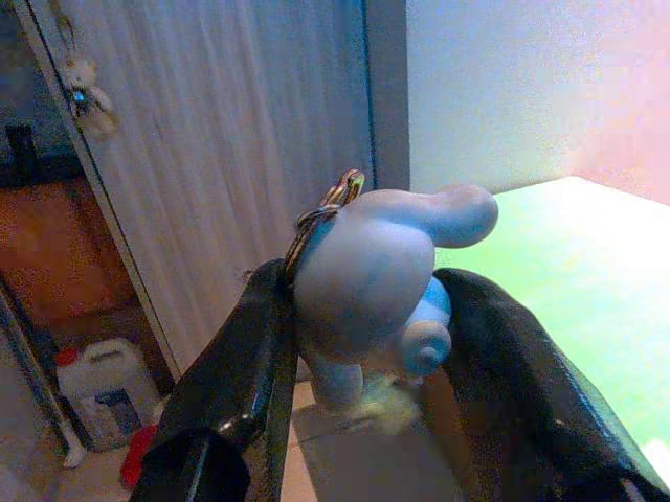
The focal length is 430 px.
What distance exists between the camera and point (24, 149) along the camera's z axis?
79.2 cm

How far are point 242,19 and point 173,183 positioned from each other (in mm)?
307

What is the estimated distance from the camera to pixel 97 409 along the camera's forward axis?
2.977ft

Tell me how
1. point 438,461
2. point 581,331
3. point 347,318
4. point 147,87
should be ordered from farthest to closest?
point 438,461, point 147,87, point 581,331, point 347,318

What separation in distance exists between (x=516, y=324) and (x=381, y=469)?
90.9 cm

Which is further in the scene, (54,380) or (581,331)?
(54,380)

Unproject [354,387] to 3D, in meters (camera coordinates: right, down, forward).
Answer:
(0.003, 0.032, 0.098)

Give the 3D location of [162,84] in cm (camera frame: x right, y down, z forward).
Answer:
(-29.5, -27.2, 71.2)

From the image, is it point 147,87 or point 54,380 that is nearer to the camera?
point 147,87

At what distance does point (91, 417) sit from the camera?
35.99 inches

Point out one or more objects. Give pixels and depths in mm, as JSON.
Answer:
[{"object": "keys", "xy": [371, 289], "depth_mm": 77}]

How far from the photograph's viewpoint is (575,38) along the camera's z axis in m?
0.74

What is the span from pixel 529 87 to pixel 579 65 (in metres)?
0.11

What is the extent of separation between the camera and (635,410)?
37.5 centimetres

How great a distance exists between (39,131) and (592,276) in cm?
96.4

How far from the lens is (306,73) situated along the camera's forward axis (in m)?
0.77

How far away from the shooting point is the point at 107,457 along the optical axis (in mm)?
947

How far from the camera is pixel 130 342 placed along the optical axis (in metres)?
0.93
